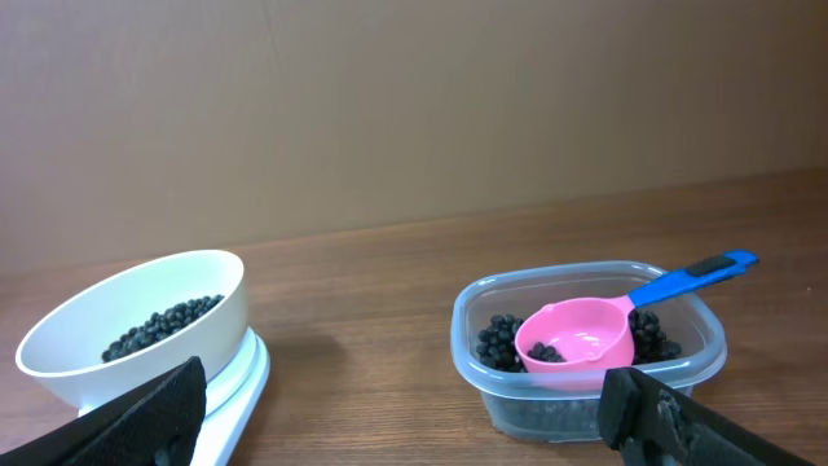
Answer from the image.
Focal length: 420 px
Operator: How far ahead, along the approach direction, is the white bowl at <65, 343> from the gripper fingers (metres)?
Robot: 0.20 m
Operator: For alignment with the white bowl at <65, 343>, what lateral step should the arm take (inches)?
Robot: left by 11 in
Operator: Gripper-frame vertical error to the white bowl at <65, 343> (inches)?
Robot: down by 6 in
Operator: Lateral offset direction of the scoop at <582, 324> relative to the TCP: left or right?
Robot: right
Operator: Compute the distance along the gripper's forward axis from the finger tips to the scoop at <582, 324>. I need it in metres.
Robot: 0.16 m
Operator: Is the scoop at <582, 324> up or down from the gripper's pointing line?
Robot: down
